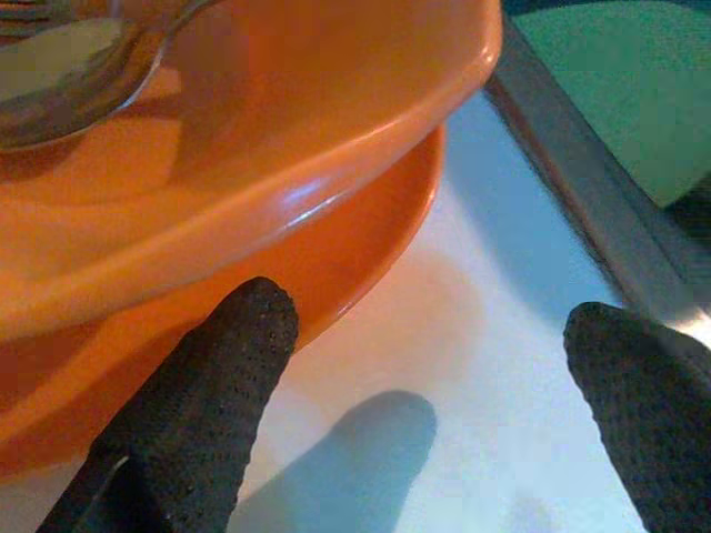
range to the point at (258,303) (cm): 8.5
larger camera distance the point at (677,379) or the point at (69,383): point at (69,383)
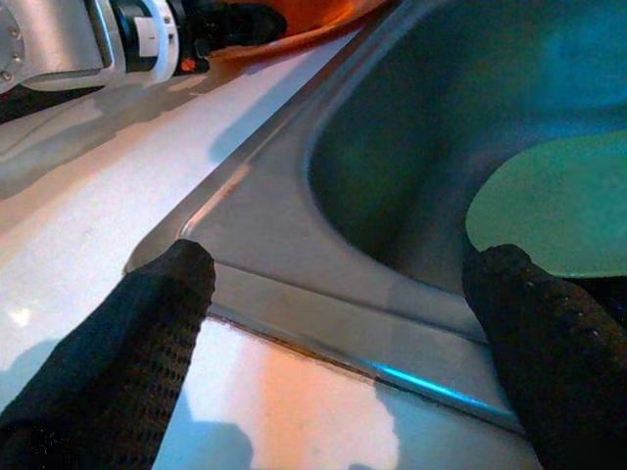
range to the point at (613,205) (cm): 31.0
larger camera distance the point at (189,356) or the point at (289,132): point at (289,132)
